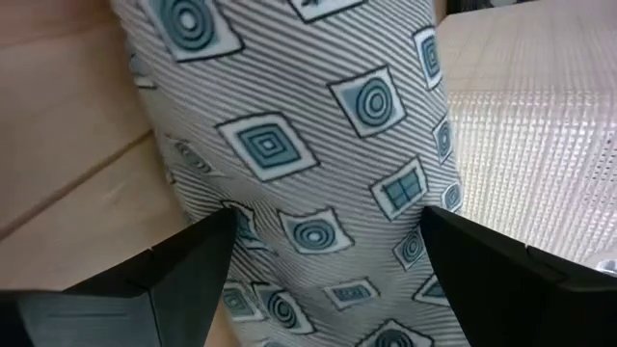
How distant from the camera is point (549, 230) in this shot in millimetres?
212

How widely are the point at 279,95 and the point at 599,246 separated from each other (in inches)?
9.40

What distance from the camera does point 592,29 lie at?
263 mm

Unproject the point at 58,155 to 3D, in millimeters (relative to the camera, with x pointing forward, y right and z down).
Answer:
(85, -68, -5)

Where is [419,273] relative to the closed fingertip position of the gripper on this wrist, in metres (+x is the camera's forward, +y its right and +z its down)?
(0.000, 0.029, 0.017)

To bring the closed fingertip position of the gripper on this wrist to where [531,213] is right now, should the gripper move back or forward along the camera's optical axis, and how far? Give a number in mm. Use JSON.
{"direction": "forward", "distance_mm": 104}

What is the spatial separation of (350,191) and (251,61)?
4.4 centimetres

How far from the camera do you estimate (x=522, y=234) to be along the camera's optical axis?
0.225m

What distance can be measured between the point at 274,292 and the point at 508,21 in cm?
39.6

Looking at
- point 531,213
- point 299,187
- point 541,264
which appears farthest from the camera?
point 531,213

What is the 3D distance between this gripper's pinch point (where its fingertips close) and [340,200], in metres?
0.022

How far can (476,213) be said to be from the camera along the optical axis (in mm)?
238

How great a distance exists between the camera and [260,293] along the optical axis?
109mm

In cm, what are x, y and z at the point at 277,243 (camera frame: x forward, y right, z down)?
(9.6, -0.9, 2.1)

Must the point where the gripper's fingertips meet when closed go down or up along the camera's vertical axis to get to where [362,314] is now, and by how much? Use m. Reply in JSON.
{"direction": "down", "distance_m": 0.032}

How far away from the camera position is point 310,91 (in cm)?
7.7

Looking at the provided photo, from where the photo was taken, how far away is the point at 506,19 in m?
0.355

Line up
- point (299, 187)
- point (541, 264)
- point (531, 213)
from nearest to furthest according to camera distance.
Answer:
point (541, 264) < point (299, 187) < point (531, 213)

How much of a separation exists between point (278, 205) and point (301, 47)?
42mm

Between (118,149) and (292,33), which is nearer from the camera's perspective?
(292,33)

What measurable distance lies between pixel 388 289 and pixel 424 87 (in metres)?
0.068

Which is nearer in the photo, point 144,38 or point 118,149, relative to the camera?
point 144,38

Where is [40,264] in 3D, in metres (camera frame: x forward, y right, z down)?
(0.086, -0.074, 0.025)

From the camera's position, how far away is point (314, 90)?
0.251 feet

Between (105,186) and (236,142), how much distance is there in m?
0.049

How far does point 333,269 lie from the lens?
3.94 inches
